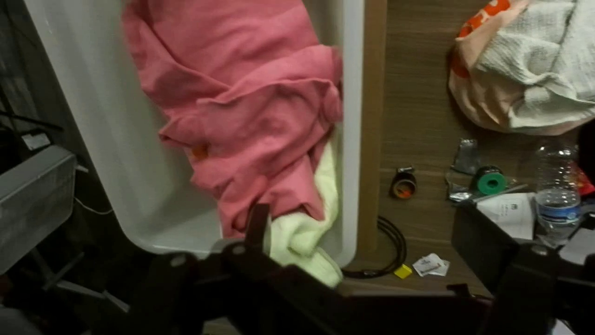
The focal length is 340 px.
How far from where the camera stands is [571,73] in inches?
17.45

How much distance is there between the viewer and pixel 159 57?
0.306 meters

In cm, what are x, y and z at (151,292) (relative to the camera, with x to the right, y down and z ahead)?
(-4.0, 3.4, 9.3)

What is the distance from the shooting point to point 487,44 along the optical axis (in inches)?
19.33

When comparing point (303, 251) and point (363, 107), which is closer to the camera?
point (303, 251)

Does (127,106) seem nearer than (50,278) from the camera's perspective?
Yes

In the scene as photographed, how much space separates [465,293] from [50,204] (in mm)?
2013

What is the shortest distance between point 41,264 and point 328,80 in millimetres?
2705

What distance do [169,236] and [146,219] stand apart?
1.38 inches

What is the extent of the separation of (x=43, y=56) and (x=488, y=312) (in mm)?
2009

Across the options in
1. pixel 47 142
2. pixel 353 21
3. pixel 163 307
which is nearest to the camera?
pixel 163 307

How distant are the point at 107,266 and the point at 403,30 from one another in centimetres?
245.2

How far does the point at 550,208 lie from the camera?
0.611 m

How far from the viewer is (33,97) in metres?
1.709

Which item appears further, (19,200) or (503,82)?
(19,200)

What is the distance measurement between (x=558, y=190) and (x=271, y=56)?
23.01 inches

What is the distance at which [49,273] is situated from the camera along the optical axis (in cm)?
230.8

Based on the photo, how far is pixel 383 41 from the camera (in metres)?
0.325

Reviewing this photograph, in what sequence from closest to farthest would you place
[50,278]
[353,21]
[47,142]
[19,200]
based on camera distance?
1. [353,21]
2. [19,200]
3. [47,142]
4. [50,278]

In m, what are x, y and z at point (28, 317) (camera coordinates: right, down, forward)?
(-1.537, 0.842, 1.942)

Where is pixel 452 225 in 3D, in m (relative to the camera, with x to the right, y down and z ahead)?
(0.329, 0.120, 0.733)

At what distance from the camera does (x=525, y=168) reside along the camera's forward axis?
63.5 cm

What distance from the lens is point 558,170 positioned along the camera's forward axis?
23.29 inches
